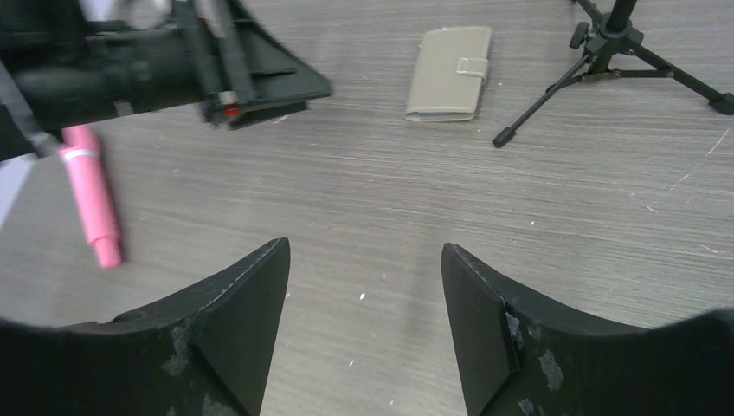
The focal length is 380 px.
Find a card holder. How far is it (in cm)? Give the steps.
Position in the image: (452, 64)
Opposite edges: (439, 121), (460, 27)
Size in the image = sqrt((460 - 439)^2 + (121 - 27)^2) = 96 px
Actual size: about 10.6 cm
Distance from the camera = focal length * actual size / size in the image = 380 * 10.6 / 96 = 42.0 cm
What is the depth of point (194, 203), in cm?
45.9
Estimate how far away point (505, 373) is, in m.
0.081
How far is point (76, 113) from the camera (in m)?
0.245
